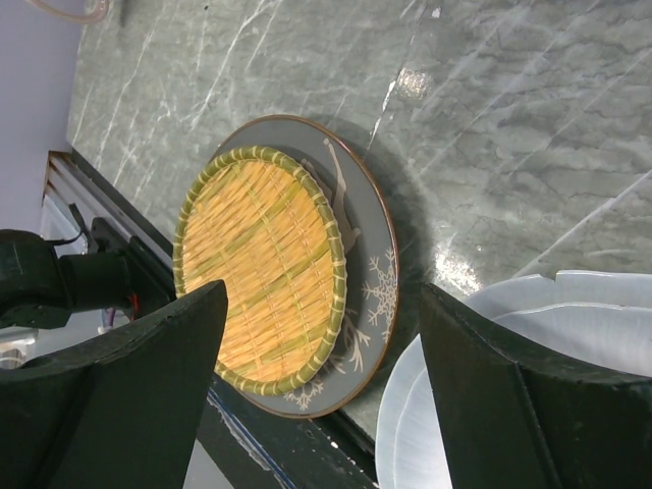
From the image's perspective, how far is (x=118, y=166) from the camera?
1.572 ft

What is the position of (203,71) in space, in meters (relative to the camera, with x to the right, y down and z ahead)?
(-0.121, -0.157, 0.366)

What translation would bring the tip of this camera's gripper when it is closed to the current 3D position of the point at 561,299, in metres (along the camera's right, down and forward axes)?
(0.095, 0.004, 0.006)

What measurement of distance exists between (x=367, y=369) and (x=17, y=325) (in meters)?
0.329

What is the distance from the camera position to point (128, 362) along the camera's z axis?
0.081 meters

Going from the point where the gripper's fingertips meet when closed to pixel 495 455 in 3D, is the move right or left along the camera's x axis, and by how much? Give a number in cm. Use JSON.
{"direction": "right", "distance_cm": 3.7}

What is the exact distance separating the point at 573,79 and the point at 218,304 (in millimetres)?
189

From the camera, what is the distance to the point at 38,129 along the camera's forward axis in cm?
57.6

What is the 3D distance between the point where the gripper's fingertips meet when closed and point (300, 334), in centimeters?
13.0

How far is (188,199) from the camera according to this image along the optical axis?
0.326m

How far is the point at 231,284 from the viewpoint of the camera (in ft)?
1.040

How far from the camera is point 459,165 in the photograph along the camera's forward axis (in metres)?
0.223

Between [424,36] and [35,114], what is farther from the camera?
[35,114]

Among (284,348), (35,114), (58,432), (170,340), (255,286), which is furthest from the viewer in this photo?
(35,114)

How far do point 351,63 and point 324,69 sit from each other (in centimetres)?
2.4

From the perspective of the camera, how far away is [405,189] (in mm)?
244

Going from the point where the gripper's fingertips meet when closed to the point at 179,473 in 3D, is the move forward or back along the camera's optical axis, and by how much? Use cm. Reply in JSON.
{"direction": "back", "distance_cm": 4.2}

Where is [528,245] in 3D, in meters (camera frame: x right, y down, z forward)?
(0.099, 0.001, 0.203)

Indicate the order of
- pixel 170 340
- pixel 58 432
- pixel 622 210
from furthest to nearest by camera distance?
pixel 622 210
pixel 170 340
pixel 58 432

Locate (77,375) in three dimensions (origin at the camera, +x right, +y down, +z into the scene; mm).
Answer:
(-42, 22, 65)

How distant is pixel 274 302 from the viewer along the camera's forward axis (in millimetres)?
288

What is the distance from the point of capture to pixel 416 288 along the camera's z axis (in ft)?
0.795

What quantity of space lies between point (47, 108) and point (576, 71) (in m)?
0.659

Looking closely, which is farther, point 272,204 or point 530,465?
point 272,204

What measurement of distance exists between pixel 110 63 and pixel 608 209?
0.538 metres

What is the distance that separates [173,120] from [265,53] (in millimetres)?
138

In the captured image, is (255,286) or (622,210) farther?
(255,286)
